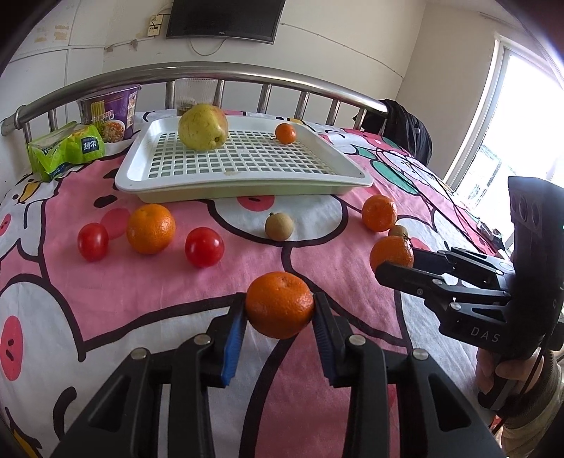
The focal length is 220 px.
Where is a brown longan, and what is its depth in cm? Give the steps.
Position in the image: (279, 227)
Edges: (265, 221), (293, 232)
Apparent size = √((293 − 265)² + (232 − 221)²) = 30 px
True size ≈ 2.5 cm
Depth = focal length × true size / apparent size = 220 × 2.5 / 30 = 18.3 cm
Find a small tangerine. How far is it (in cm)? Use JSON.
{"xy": [286, 133], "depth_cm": 33.2}
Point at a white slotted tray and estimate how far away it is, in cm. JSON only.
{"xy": [246, 183], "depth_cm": 19.5}
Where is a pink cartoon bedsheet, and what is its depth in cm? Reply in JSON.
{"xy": [140, 281], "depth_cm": 13.4}
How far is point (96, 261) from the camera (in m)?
0.13
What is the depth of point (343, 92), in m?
0.60
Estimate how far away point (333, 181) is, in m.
0.23
